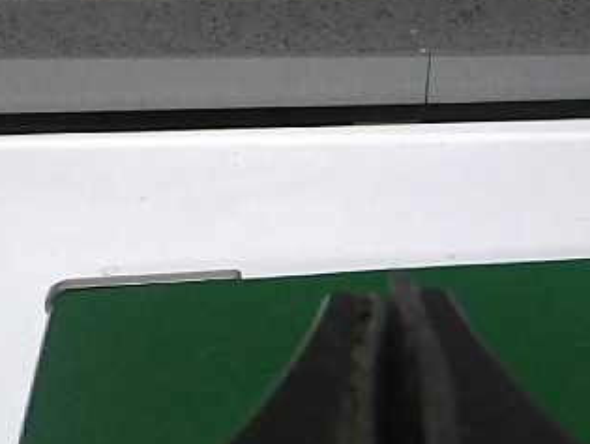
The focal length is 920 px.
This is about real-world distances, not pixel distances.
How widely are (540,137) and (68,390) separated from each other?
0.333m

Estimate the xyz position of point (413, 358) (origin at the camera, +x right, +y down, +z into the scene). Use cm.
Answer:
(1.3, 1.5, 10.4)

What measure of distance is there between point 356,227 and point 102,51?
0.182 m

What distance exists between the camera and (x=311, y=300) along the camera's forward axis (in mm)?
388

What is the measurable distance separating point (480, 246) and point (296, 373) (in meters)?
0.414

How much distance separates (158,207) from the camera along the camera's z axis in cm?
53.2

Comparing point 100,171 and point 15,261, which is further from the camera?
point 100,171

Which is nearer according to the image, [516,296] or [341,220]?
[516,296]

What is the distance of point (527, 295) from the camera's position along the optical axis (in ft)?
1.259

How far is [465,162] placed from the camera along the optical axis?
0.550 metres

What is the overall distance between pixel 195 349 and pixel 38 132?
26.5cm

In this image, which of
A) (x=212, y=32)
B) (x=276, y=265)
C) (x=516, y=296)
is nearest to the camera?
(x=516, y=296)

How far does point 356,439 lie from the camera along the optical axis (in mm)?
84

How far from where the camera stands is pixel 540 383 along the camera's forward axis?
35.3 centimetres

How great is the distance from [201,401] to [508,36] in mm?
295

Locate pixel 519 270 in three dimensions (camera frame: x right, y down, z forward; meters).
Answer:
(0.097, 0.021, 0.393)

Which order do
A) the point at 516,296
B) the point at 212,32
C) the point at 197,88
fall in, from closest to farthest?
the point at 516,296 → the point at 212,32 → the point at 197,88

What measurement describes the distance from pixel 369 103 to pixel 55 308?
0.261m

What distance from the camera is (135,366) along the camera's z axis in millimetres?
369

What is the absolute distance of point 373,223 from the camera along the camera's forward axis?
0.516m

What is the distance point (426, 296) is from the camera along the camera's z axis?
116mm

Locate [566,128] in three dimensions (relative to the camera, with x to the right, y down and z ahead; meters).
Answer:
(0.173, -0.059, 0.570)

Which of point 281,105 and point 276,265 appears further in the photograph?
point 281,105
